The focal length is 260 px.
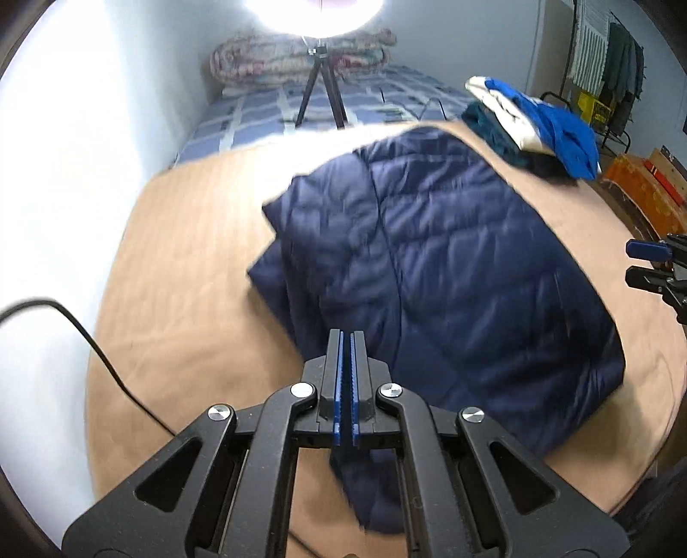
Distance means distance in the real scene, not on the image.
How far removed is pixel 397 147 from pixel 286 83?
0.844 meters

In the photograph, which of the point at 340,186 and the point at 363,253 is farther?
the point at 340,186

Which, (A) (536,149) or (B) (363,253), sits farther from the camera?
(A) (536,149)

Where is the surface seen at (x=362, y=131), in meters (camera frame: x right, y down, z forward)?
(0.034, -0.279, 0.473)

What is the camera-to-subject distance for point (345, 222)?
0.210 metres

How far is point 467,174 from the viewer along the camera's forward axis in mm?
241

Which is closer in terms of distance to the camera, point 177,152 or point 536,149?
point 536,149

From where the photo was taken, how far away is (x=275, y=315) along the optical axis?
0.737 feet

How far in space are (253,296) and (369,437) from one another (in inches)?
8.63

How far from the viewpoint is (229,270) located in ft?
0.898

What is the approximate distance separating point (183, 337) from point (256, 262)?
0.110m

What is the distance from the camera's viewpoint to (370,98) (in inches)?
26.40

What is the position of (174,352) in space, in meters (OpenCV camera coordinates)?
(-0.169, 0.081, 0.214)

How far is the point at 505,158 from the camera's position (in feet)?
1.344

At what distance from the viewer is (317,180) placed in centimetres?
24.1

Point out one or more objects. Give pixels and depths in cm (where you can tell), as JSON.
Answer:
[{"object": "tan blanket", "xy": [180, 266], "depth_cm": 27.7}, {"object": "navy quilted jacket", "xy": [451, 275]}, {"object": "tripod", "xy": [329, 80], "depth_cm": 42.5}, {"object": "black cable", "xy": [86, 339]}]

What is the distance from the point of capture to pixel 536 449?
132mm

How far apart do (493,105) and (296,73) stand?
75.3 centimetres
